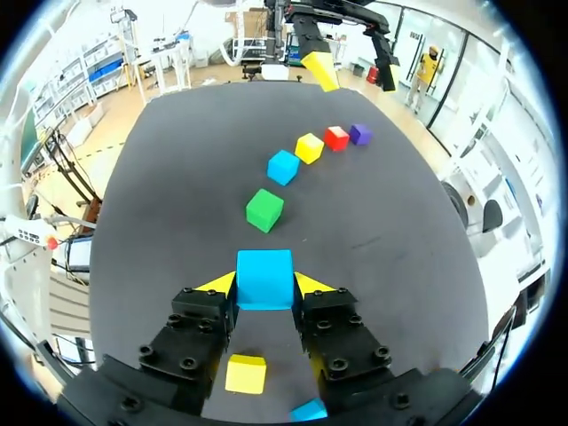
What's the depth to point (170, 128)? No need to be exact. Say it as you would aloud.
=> twelve inches
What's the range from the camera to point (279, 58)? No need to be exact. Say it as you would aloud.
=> seventy-three inches
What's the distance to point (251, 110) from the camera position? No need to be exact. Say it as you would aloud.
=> fourteen inches
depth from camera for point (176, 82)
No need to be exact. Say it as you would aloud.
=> eighty-eight inches
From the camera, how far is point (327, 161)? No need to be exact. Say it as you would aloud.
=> eleven inches
